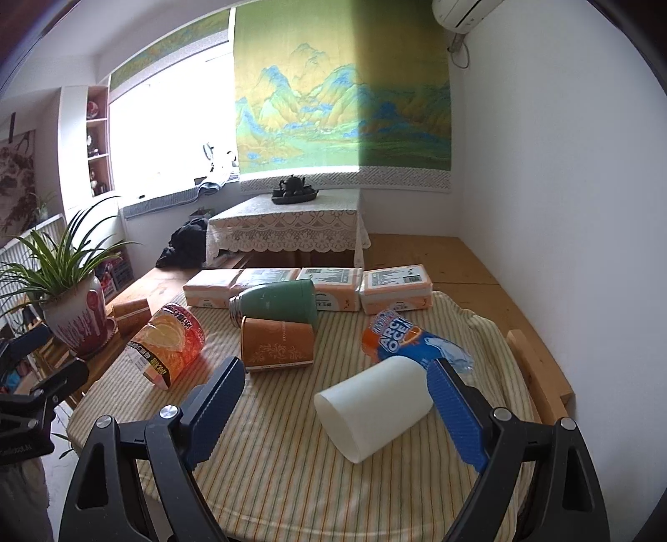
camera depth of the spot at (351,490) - 17.5 cm
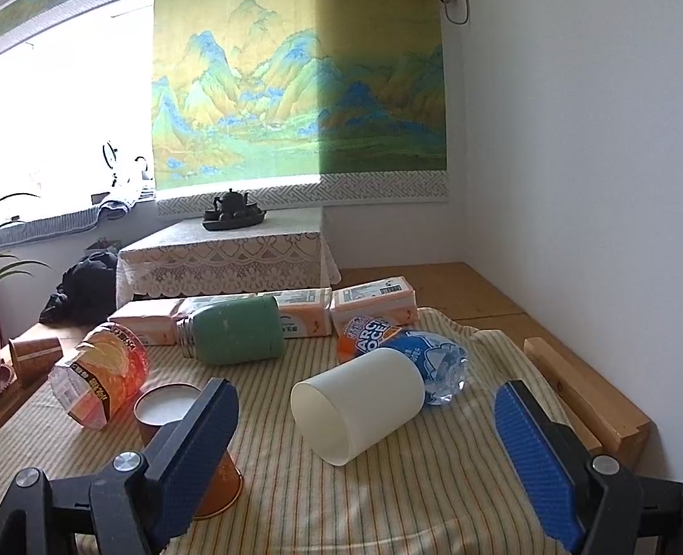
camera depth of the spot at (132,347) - 36.3 cm
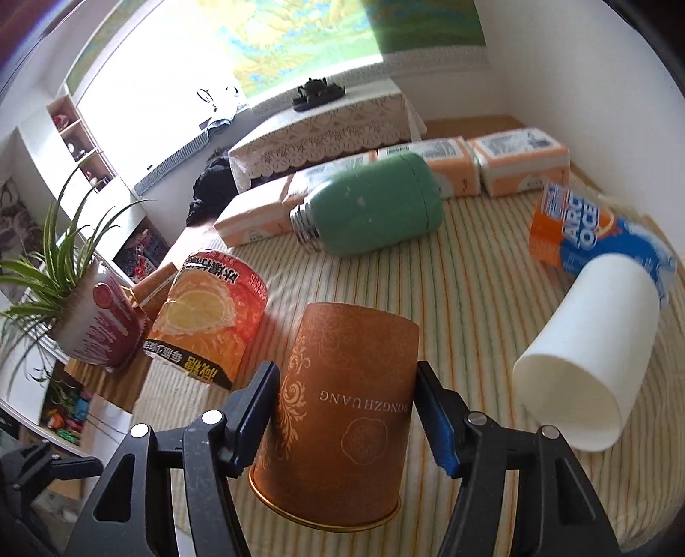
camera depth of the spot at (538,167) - 19.4 cm
